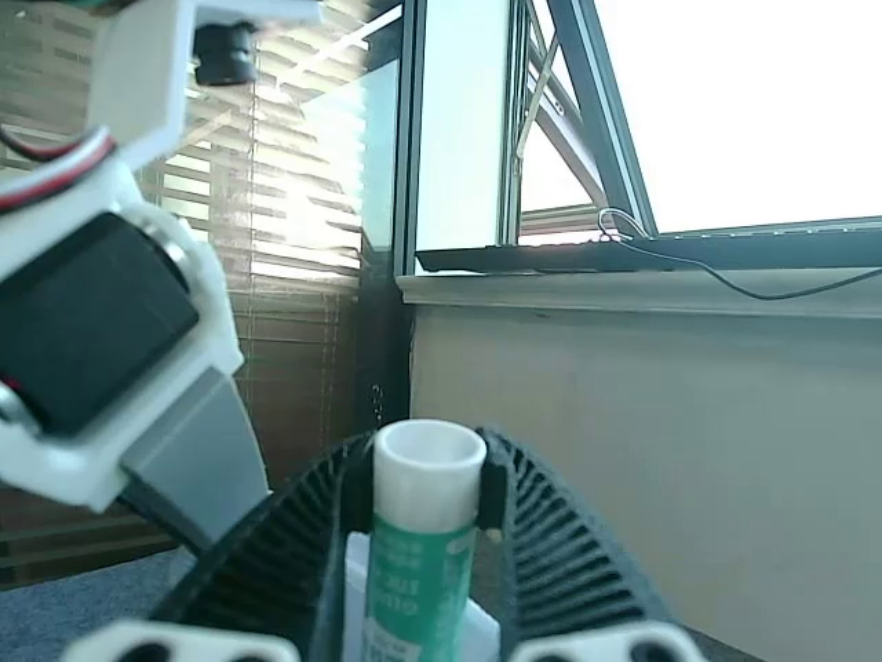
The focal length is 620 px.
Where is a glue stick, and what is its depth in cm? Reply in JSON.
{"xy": [425, 550], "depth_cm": 11.1}
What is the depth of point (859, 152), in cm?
66.6
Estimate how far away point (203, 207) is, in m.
0.575
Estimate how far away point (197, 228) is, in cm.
57.3
